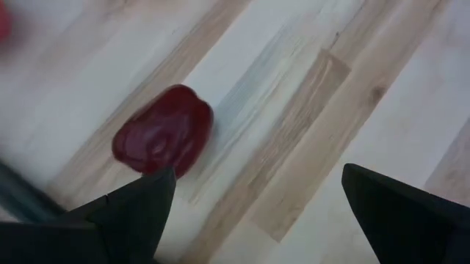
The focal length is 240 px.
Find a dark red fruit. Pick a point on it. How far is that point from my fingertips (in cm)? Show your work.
Where the fingertips would meet: at (259, 176), depth ≈ 11.0 cm
Dark red fruit: at (163, 132), depth ≈ 18.2 cm
Forward = object depth - fingertip depth = 18.2 - 11.0 = 7.2 cm
Right of the fingertips ≈ -6.7 cm
Down from the fingertips ≈ -2.1 cm
Straight-line distance = √(forward² + right² + down²) = √(7.2² + (-6.7)² + (-2.1)²) = 10.1 cm
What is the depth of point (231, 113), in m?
0.24
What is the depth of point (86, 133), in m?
0.23
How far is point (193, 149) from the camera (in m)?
0.20
